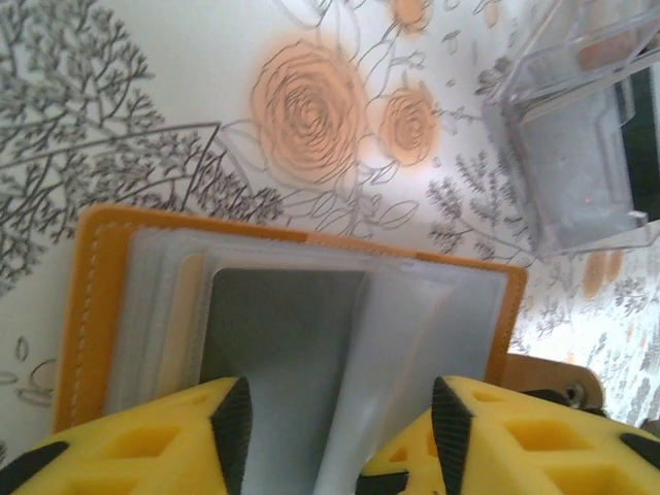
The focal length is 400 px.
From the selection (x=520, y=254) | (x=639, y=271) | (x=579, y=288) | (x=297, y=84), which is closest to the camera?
(x=297, y=84)

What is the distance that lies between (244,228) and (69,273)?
0.133 ft

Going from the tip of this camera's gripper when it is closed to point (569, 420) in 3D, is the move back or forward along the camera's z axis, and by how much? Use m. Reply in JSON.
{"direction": "back", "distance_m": 0.027}

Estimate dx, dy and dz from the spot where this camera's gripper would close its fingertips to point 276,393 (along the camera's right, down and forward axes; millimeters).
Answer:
(-18, 6, 19)

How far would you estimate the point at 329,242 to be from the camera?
127mm

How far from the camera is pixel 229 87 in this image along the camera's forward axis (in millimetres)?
99

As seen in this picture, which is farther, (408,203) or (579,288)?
(579,288)

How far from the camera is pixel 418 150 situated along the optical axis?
0.146 meters

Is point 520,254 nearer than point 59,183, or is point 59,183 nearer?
point 59,183

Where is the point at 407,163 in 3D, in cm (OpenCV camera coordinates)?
(2.7, -3.0, 14.4)

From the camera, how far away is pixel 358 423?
0.122 m

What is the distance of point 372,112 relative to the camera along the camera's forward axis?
0.130 m

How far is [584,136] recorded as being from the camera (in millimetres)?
168

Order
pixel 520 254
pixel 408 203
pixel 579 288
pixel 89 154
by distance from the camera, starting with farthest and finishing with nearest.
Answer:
pixel 579 288 → pixel 520 254 → pixel 408 203 → pixel 89 154

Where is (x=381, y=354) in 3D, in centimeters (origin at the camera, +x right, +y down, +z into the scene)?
(1.5, 3.3, 12.4)

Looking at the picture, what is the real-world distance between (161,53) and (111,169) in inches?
1.11

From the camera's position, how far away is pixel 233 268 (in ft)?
0.312

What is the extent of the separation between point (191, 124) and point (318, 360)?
2.93 inches

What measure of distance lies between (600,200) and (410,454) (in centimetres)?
15.0

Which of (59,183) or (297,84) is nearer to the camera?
(59,183)

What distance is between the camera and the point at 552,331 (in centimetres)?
25.4

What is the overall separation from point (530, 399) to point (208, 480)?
0.194ft

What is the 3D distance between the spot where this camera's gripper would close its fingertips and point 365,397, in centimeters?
3.1

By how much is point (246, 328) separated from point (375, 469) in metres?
0.062

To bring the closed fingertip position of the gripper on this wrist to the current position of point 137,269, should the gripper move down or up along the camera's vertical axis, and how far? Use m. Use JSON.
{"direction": "up", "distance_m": 0.030}

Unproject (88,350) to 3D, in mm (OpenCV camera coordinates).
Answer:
(-51, 21, 83)

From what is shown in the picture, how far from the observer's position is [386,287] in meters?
0.128
